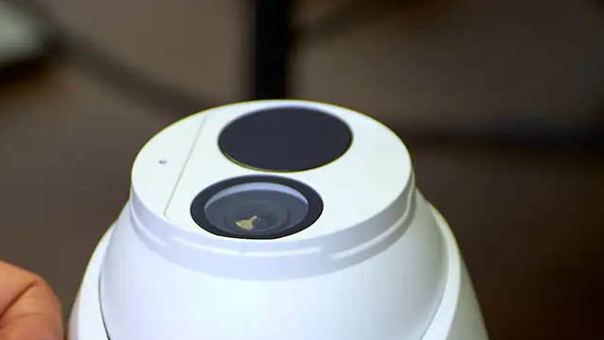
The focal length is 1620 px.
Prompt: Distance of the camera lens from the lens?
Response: Its depth is about 367mm.

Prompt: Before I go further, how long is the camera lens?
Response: around 29mm

